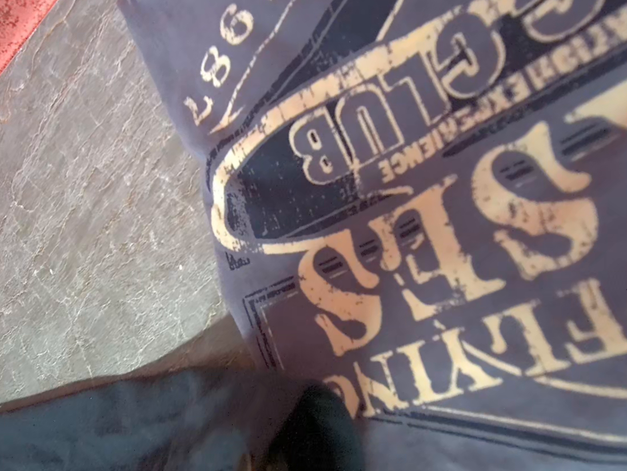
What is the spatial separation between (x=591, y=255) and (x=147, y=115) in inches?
8.09

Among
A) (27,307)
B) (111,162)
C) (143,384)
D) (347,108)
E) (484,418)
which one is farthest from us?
(27,307)

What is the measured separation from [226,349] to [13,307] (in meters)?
0.18

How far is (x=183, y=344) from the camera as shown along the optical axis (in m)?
0.19

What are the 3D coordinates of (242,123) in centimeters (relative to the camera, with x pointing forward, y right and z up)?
(15.5, -3.0, 4.2)

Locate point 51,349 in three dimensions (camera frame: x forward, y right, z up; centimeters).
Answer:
(23.0, -17.6, -7.2)

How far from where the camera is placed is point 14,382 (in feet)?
0.79

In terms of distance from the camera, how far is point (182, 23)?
171 mm

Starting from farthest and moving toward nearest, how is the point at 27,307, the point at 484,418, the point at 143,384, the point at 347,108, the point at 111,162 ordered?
the point at 27,307
the point at 111,162
the point at 143,384
the point at 347,108
the point at 484,418

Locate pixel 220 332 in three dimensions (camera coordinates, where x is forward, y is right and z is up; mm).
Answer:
(187, -48, -46)

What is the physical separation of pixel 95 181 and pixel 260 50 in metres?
0.14

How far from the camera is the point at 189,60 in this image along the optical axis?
0.553 feet

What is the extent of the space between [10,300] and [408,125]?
0.933 ft

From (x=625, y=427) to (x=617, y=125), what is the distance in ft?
0.24

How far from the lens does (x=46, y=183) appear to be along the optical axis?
240 millimetres

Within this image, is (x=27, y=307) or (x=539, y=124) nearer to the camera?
(x=539, y=124)

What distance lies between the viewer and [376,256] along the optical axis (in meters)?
0.14

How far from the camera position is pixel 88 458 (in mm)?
208

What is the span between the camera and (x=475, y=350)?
0.409 ft

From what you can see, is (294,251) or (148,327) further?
(148,327)

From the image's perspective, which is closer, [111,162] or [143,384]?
[143,384]

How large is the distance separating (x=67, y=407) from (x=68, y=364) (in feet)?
0.08

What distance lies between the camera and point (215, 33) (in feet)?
0.54
